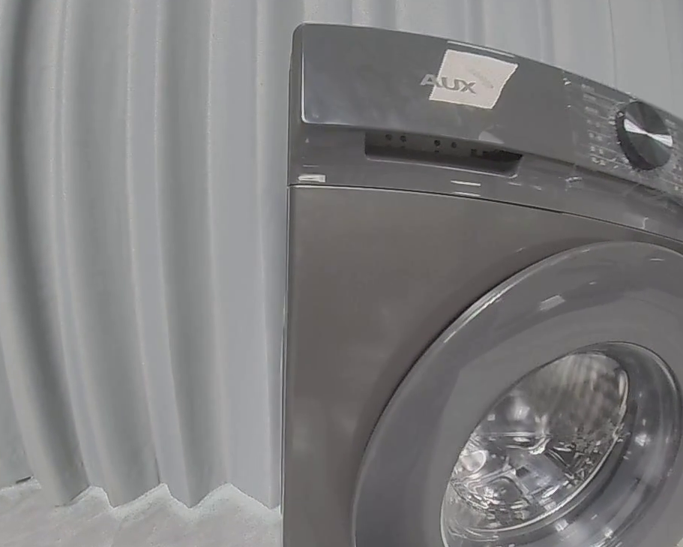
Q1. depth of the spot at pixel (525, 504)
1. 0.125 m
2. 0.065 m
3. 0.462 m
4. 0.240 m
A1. 3

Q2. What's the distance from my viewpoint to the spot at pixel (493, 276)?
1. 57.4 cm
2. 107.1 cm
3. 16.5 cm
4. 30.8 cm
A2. 4

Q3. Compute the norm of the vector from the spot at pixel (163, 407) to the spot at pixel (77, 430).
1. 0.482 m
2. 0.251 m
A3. 2

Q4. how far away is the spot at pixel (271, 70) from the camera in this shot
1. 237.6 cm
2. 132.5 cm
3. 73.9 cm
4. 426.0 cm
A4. 3

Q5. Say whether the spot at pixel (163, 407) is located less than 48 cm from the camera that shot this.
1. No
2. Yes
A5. 1

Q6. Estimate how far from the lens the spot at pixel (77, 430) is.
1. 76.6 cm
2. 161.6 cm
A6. 1

